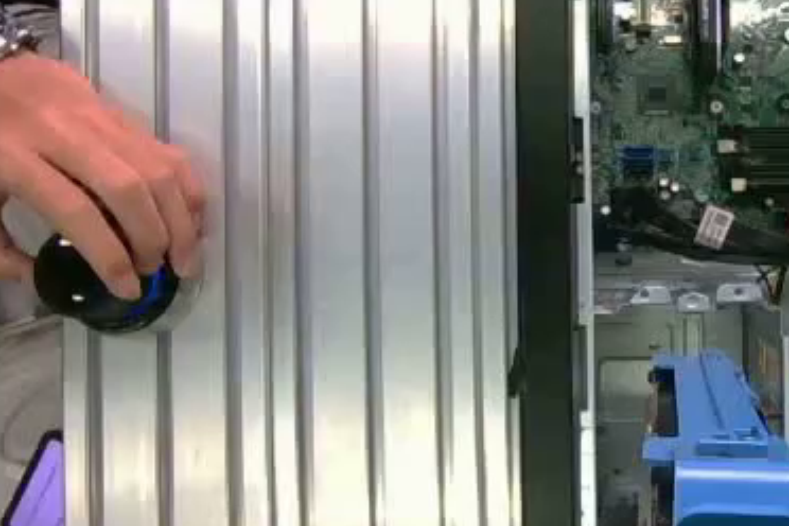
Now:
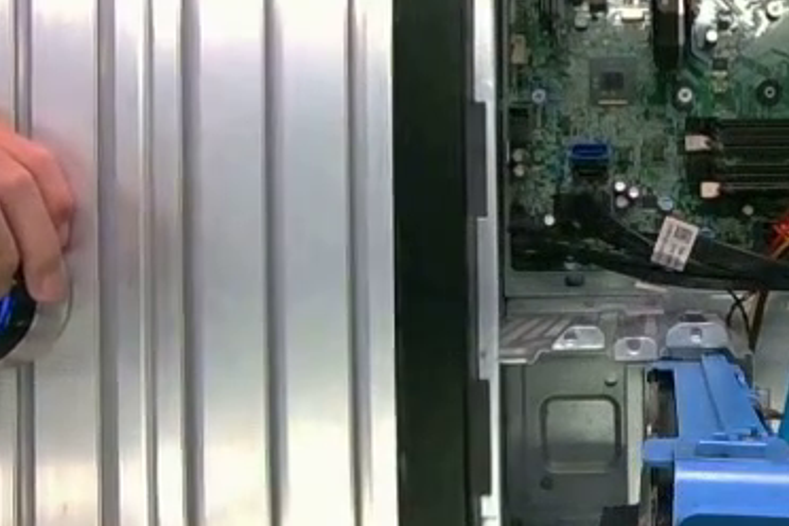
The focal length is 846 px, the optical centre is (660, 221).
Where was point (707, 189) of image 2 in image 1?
[736, 184]
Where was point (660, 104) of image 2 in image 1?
[696, 114]
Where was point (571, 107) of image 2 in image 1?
[622, 116]
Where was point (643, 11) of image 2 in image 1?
[682, 37]
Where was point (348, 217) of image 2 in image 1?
[434, 208]
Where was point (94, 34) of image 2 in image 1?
[221, 52]
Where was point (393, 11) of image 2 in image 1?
[516, 50]
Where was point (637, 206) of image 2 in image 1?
[678, 198]
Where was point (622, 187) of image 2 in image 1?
[665, 183]
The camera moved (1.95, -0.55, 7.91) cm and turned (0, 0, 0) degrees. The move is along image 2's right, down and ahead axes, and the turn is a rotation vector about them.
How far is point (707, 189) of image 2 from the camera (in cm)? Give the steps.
Match in image 1: (736, 184)
Lens distortion: small
With the camera's turn undone = (736, 184) rotated by (0, 0, 0) degrees = (736, 184)
Disparity in x = 736 - 707 = 29 px
Pixels from centre = 736 - 660 = 76 px
Depth = (focal length × move right - pixels from centre × move ahead) / disparity = (846 × 1.95 - 76 × 7.91) / 29 = (1649.7 - 601.16) / 29 = 1048.54 / 29 = 36.2 cm
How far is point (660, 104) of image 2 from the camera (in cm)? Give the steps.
Match in image 1: (696, 114)
Lens distortion: small
With the camera's turn undone = (696, 114) rotated by (0, 0, 0) degrees = (696, 114)
Disparity in x = 696 - 660 = 36 px
Pixels from centre = 696 - 660 = 36 px
Depth = (focal length × move right - pixels from centre × move ahead) / disparity = (846 × 1.95 - 36 × 7.91) / 36 = (1649.7 - 284.76) / 36 = 1364.94 / 36 = 37.9 cm
